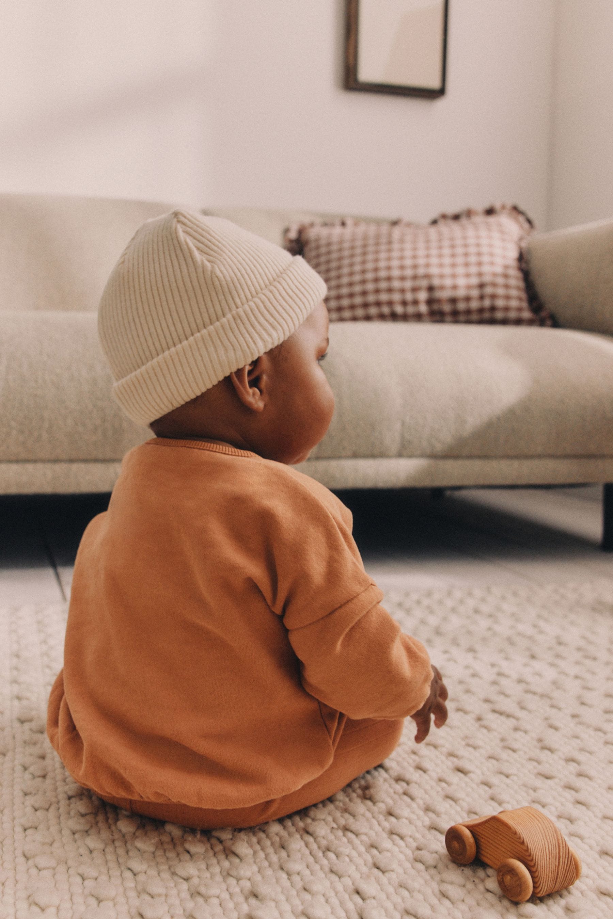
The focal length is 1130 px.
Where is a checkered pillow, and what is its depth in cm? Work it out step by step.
Location: (425, 268)
Edges: (286, 246), (527, 276)
Apparent size = sqrt((527 - 286)^2 + (276 - 246)^2) = 243 px
Physical size: about 42.8 cm
Depth = focal length * physical size / apparent size = 1130 * 42.8 / 243 = 199.0 cm
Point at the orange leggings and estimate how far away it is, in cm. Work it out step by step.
Location: (339, 774)
Edges: (124, 810), (397, 743)
Apparent size = sqrt((397 - 124)^2 + (810 - 743)^2) = 281 px
Physical size: about 22.6 cm
Depth = focal length * physical size / apparent size = 1130 * 22.6 / 281 = 90.9 cm
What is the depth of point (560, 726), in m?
1.054
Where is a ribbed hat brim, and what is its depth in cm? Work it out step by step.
Location: (221, 345)
Edges: (124, 410), (321, 279)
Apparent size = sqrt((321 - 124)^2 + (410 - 279)^2) = 237 px
Physical size: about 17.6 cm
Depth = focal length * physical size / apparent size = 1130 * 17.6 / 237 = 83.9 cm
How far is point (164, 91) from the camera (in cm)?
247.6
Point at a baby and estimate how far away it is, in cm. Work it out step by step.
Location: (227, 555)
Edges: (204, 220), (241, 826)
Apparent size = sqrt((241 - 204)^2 + (826 - 220)^2) = 607 px
Physical size: about 45.0 cm
Depth = focal length * physical size / apparent size = 1130 * 45.0 / 607 = 83.8 cm
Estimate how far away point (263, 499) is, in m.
0.818
